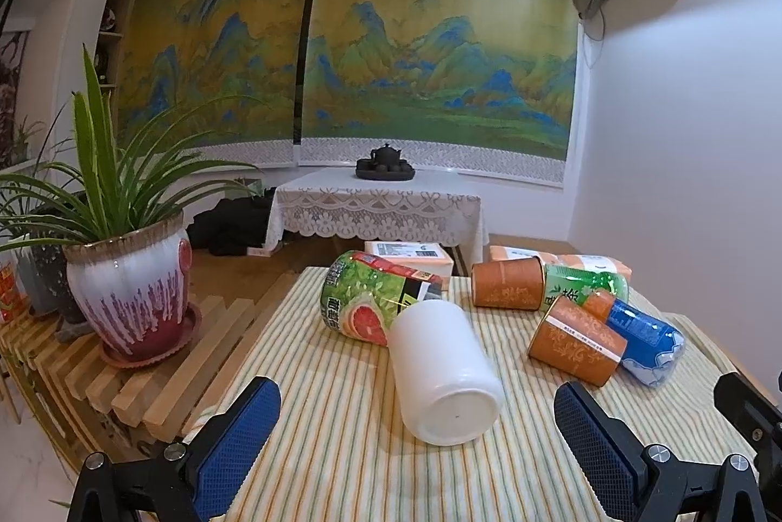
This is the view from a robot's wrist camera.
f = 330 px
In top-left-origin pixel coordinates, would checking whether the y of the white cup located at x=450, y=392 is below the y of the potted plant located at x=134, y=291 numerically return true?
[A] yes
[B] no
B

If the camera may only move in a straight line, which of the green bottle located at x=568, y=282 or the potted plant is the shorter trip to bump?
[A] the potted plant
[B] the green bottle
A

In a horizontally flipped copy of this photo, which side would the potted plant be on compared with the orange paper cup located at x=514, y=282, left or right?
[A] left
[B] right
B

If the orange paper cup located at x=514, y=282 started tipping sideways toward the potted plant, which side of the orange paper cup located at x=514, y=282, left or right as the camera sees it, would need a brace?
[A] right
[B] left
B

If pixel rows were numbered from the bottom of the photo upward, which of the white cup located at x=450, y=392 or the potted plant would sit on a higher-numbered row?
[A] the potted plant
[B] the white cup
A

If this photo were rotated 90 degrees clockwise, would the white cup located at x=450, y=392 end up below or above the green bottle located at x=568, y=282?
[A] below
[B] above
B

